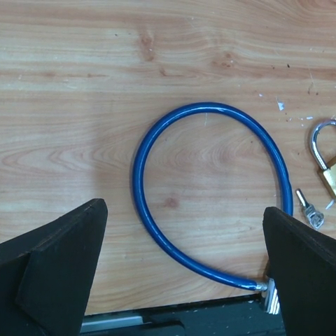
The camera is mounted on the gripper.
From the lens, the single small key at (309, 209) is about 368 mm away.
